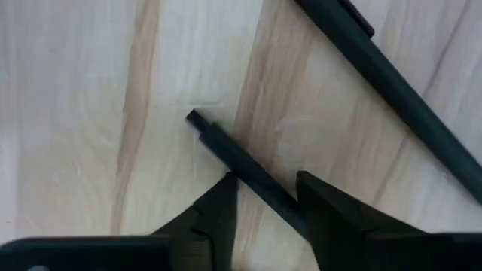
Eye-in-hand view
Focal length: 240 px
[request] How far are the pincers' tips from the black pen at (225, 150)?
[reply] Approx. 3.0 centimeters.
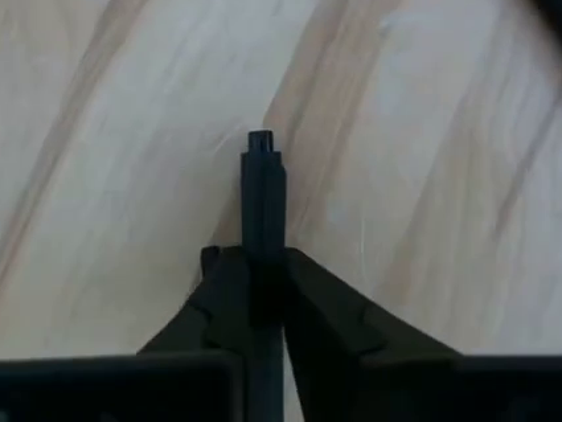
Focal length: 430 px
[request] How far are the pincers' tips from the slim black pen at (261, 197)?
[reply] Approx. 2.8 centimeters.
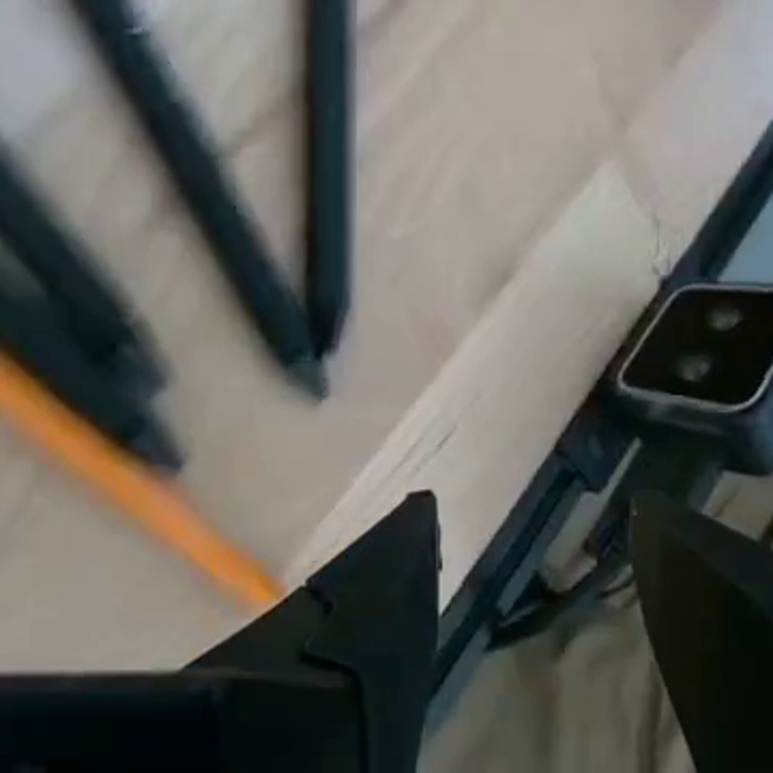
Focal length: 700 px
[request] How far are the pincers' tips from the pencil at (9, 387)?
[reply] Approx. 9.1 centimeters.
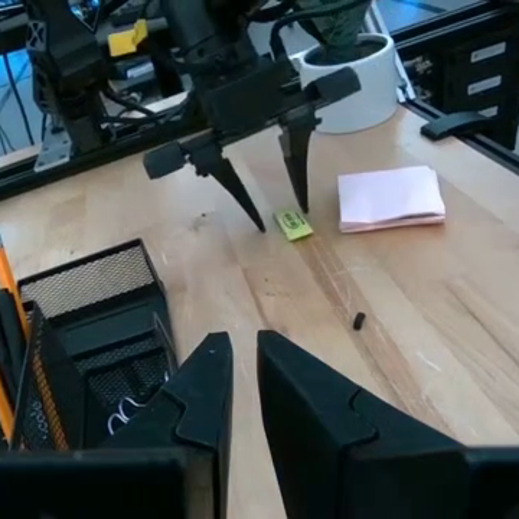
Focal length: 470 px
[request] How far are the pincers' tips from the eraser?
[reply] Approx. 30.5 centimeters.
